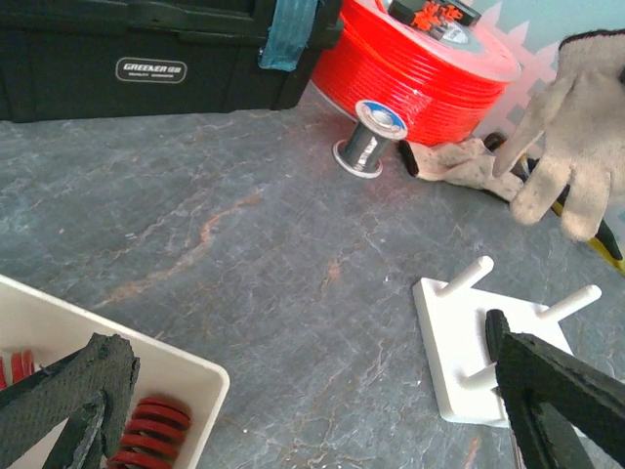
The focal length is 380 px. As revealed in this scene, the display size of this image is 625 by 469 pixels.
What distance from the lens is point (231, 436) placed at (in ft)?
0.74

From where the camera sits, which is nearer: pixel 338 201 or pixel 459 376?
pixel 459 376

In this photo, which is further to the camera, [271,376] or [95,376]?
[271,376]

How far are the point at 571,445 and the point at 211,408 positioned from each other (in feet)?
0.45

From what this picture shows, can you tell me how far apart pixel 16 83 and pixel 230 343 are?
0.25m

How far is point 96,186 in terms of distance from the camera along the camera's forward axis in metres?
0.30

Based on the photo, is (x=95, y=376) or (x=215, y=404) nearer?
(x=95, y=376)

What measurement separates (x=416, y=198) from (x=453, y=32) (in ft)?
0.95

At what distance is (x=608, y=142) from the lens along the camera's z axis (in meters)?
0.30

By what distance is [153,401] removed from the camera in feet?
0.63

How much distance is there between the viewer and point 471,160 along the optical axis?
518 millimetres

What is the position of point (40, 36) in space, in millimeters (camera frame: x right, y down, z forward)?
(-195, -142, 264)

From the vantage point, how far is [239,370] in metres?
0.25

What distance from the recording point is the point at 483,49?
21.98 inches

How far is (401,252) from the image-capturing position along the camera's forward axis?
0.39 metres

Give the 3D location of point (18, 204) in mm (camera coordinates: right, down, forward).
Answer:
(-215, -24, 269)

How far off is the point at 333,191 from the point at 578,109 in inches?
9.11
